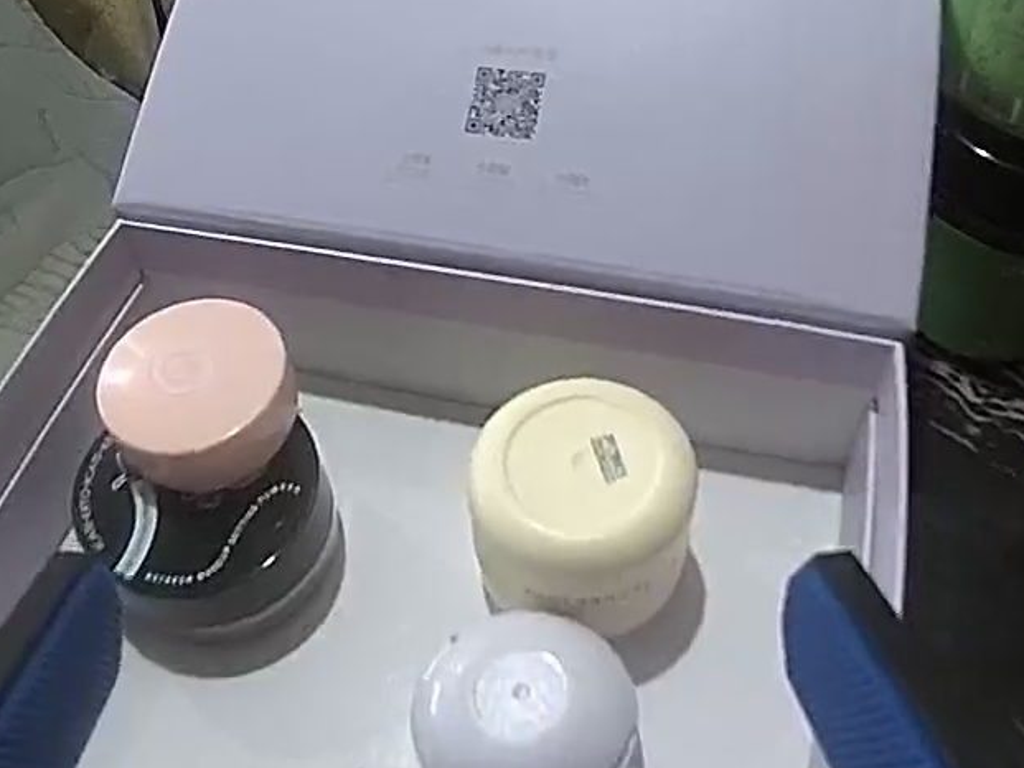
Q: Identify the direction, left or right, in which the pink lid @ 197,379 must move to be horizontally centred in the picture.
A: Right.
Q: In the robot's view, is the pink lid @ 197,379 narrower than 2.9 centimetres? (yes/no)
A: No.
